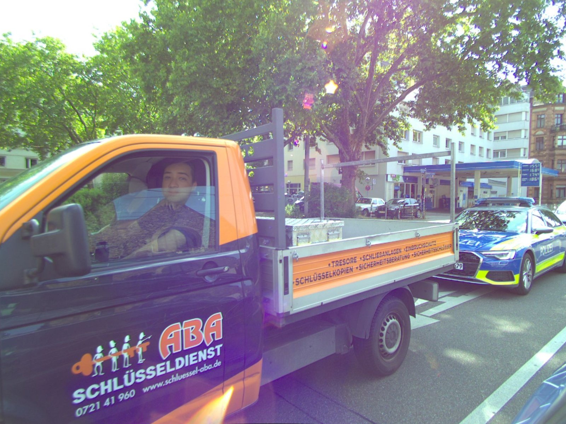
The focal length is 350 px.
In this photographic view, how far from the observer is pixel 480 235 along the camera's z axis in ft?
20.5

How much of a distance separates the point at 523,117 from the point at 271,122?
2655 inches

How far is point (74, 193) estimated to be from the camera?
150 cm

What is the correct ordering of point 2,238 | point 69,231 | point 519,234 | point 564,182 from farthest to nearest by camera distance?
point 564,182, point 519,234, point 69,231, point 2,238

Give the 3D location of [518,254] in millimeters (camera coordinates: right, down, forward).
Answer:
(3778, 663, 5761)

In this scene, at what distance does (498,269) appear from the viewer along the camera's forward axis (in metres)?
5.70

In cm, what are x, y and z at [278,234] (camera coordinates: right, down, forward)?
(-7, 29, 471)

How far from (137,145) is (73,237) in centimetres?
55

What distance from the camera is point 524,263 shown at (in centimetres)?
589

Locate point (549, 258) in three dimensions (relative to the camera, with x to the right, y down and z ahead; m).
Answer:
(5.00, 0.83, 6.77)

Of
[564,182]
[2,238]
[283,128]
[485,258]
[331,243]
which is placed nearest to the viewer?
[2,238]

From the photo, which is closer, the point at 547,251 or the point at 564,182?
the point at 547,251

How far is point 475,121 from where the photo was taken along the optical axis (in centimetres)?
2183

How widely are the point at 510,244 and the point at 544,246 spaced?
50.1 inches

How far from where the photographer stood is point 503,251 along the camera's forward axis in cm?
569

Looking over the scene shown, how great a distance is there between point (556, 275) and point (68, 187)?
350 inches

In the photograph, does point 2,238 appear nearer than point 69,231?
Yes

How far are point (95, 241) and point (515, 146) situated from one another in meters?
67.8

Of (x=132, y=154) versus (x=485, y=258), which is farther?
(x=485, y=258)

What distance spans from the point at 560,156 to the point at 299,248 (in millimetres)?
64232

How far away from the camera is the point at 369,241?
472cm

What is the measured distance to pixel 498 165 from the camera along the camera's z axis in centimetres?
3377

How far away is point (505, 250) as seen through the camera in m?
5.79
